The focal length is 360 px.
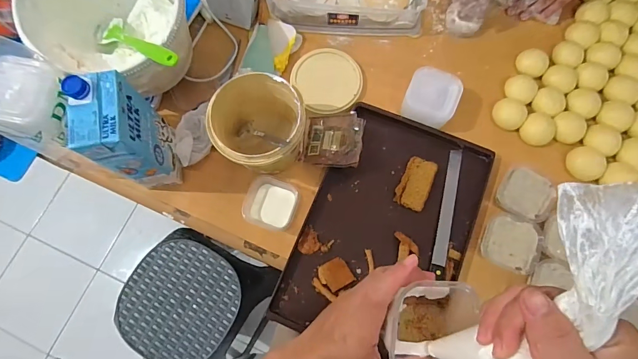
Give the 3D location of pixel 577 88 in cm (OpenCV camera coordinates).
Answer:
(44.0, -15.5, 61.5)

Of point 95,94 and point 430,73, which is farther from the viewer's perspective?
point 430,73

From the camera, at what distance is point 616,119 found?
23.08 inches

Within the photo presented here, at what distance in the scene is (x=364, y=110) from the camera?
611 millimetres

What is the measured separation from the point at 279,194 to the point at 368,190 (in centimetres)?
14.6

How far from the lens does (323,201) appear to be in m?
0.585

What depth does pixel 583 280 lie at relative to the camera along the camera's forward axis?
7.38 inches

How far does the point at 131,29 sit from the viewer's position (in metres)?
0.553

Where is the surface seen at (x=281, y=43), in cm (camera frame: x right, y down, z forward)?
(-6.6, -24.1, 63.9)

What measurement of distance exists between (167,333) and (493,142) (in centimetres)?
77.7

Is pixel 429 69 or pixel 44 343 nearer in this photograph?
pixel 429 69

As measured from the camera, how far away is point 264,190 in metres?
0.585

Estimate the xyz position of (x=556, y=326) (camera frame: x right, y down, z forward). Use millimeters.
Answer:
(133, 83, 203)

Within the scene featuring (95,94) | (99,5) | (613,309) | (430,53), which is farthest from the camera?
(430,53)

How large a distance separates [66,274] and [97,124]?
136.9 centimetres

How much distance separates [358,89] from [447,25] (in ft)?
0.687

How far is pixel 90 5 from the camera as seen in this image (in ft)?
1.807

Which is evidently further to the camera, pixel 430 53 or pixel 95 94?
pixel 430 53

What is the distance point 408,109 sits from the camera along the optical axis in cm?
58.7

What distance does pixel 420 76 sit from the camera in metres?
0.570

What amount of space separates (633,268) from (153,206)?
588mm

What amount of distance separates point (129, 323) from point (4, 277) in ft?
2.918

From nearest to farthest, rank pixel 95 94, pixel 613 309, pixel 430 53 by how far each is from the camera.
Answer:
pixel 613 309
pixel 95 94
pixel 430 53
